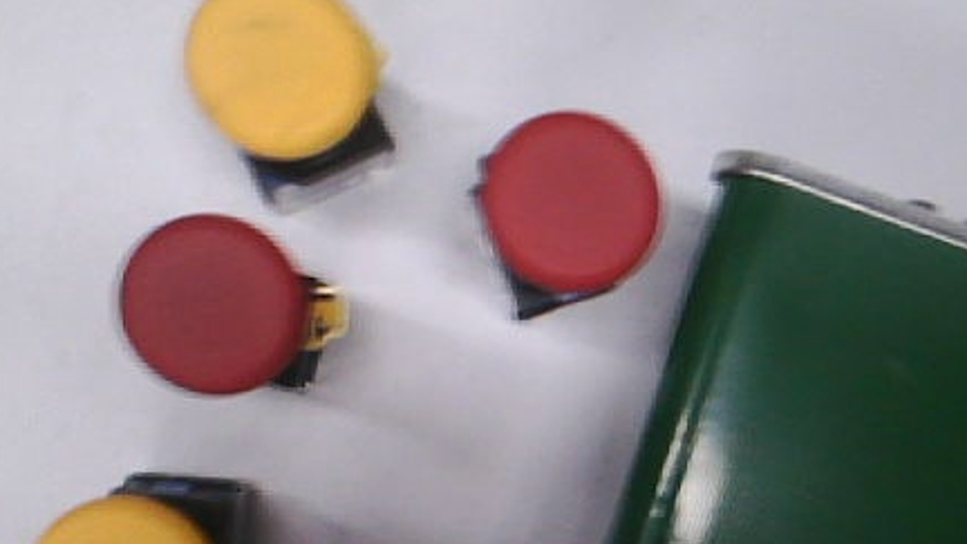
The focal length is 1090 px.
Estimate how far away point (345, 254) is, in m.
0.299
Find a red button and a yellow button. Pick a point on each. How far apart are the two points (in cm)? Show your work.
Red button: pixel (216, 301), depth: about 22.6 cm
Yellow button: pixel (285, 66), depth: about 22.5 cm
Difference in the image plane: about 5.0 cm
Depth difference = 22.6 - 22.5 = 0.1 cm
Total distance = sqrt(difference in the image plane^2 + depth difference^2) = sqrt(5.0^2 + 0.1^2) = 5.0 cm
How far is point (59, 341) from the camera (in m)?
0.295
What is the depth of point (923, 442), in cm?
24.2
